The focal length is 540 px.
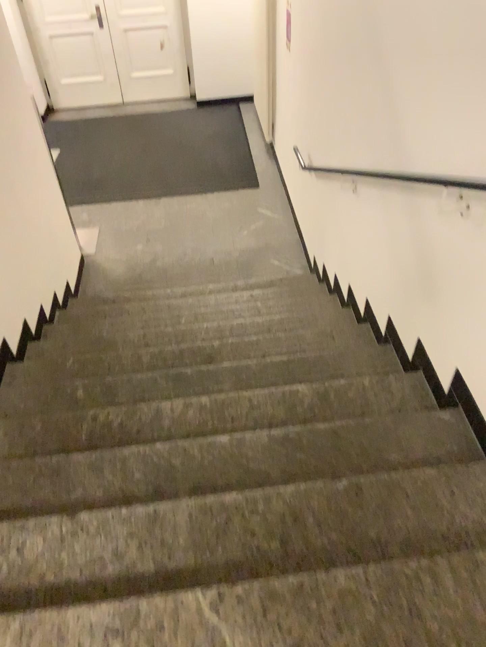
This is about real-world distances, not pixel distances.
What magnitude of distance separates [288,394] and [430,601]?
108 centimetres

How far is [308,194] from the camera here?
13.1 ft

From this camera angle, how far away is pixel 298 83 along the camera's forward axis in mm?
4043

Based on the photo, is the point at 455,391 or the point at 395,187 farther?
the point at 395,187

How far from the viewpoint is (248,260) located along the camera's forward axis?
447 cm

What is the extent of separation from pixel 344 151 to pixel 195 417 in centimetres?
178

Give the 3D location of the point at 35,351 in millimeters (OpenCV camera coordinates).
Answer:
(-1128, 189, 2926)

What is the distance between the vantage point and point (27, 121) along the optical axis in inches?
130

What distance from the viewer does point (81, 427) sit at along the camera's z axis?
82.4 inches

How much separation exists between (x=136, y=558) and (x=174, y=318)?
2120 mm

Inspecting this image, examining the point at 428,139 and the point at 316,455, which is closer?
the point at 316,455

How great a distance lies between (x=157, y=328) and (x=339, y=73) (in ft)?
5.84

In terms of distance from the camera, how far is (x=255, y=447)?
1747mm

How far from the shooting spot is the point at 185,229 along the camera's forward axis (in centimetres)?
498

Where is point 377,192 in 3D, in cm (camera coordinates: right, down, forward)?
(64, -59, 254)

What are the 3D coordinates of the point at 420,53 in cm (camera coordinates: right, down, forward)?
(63, -93, 189)

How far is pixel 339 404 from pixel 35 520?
1145 millimetres

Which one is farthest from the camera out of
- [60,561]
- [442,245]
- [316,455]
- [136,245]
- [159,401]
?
[136,245]

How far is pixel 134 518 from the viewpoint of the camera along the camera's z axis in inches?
59.5

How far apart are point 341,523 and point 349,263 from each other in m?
1.92

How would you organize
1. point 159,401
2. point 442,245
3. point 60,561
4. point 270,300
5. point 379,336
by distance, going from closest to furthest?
point 60,561 < point 442,245 < point 159,401 < point 379,336 < point 270,300

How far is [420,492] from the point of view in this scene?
152cm

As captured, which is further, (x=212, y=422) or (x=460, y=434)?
(x=212, y=422)
